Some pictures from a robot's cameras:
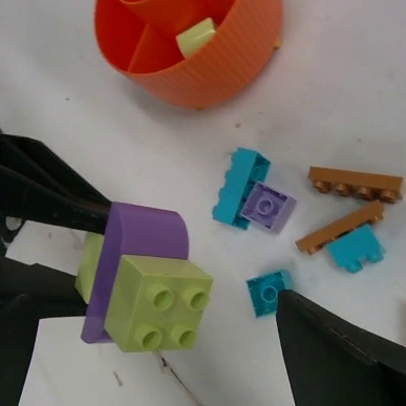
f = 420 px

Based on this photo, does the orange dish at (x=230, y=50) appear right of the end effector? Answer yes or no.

Yes

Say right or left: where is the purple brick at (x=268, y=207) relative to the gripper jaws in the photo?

Right

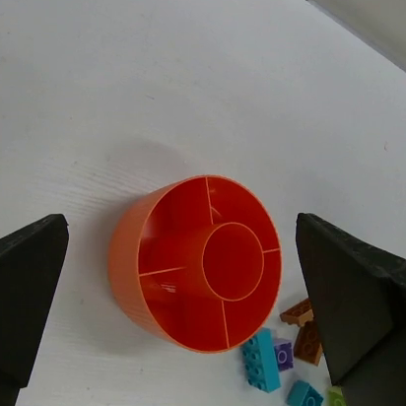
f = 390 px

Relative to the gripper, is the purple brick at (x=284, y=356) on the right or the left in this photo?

Right

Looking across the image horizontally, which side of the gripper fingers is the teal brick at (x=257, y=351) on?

Right

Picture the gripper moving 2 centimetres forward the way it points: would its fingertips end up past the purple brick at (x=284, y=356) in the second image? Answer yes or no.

No

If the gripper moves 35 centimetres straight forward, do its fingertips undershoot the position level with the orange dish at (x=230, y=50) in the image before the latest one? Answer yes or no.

No

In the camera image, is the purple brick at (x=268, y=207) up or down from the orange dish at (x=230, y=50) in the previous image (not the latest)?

Down

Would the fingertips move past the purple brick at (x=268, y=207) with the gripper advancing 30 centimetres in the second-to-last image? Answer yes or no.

Yes

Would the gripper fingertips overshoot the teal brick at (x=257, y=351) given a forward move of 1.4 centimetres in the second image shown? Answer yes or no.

No

